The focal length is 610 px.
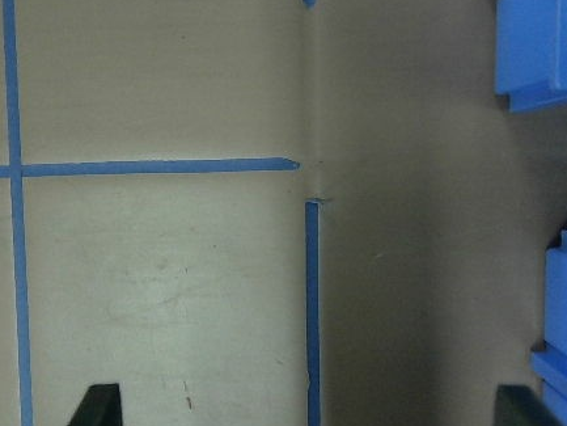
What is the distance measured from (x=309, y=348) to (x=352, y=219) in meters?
0.109

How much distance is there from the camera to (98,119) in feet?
1.579

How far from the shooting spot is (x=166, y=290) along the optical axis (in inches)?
19.29

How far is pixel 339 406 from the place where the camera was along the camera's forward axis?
0.494 meters

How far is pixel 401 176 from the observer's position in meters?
0.480

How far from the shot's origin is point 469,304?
486mm

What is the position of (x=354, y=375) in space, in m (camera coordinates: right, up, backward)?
(0.056, -0.130, -0.492)

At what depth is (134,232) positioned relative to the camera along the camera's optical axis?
0.487 metres

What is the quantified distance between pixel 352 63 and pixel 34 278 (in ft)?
1.022

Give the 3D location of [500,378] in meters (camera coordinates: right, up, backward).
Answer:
(0.170, -0.130, -0.490)

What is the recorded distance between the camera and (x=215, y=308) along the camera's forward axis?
0.490m

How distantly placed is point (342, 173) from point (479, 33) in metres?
0.149

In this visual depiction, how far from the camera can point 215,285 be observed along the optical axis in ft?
1.604

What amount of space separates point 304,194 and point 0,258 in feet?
0.843

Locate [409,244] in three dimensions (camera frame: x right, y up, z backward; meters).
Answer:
(0.098, -0.025, -0.483)

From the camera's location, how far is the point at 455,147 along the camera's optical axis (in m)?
0.477

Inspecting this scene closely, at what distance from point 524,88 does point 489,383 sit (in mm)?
229

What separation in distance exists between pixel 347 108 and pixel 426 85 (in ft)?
0.204
